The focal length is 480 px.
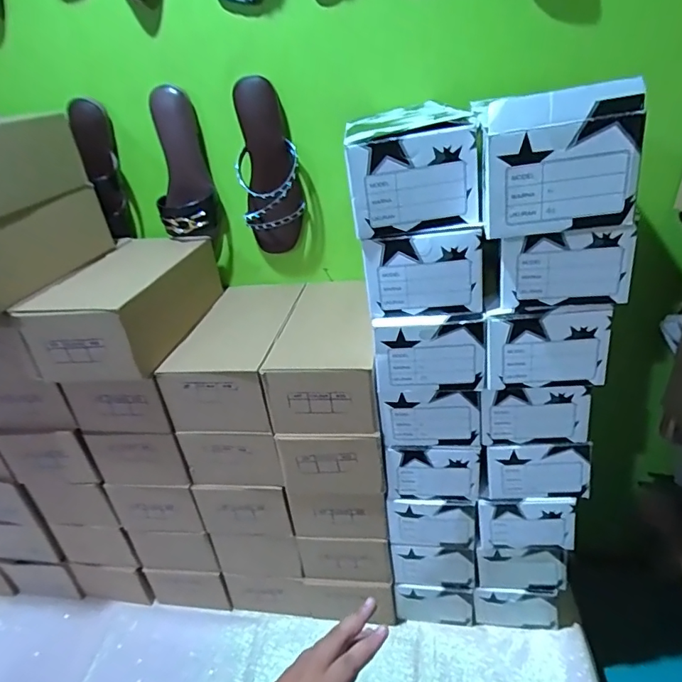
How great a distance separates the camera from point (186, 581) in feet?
2.756

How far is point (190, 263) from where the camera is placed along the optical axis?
2.223ft

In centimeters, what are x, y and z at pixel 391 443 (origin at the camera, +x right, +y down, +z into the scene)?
(6.5, 13.1, 61.6)

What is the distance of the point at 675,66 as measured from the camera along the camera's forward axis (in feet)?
1.978

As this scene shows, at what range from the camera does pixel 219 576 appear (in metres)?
0.816

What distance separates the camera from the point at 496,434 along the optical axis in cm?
58.9

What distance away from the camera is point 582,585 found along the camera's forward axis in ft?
3.158

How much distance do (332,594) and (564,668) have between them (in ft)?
1.173

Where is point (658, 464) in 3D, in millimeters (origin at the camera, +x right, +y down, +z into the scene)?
(576, 224, 875)

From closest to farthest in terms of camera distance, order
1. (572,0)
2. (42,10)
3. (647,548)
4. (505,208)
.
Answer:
(505,208) → (572,0) → (42,10) → (647,548)

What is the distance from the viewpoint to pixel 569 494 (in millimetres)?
613

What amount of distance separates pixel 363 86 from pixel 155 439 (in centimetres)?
57.6

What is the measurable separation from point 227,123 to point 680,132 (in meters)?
0.615

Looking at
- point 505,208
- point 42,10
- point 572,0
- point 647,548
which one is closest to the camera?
point 505,208

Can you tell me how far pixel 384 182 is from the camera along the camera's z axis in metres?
0.457

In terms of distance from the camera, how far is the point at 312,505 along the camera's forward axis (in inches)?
27.08

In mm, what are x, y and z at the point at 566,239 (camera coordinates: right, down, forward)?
(216, -97, 461)

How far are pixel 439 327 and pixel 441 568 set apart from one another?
16.33 inches

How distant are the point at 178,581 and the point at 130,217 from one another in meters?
0.630

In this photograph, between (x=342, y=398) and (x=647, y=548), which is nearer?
(x=342, y=398)

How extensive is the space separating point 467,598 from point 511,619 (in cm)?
8.4

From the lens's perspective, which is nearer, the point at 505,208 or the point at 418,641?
the point at 505,208

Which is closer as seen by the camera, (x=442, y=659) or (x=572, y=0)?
(x=572, y=0)
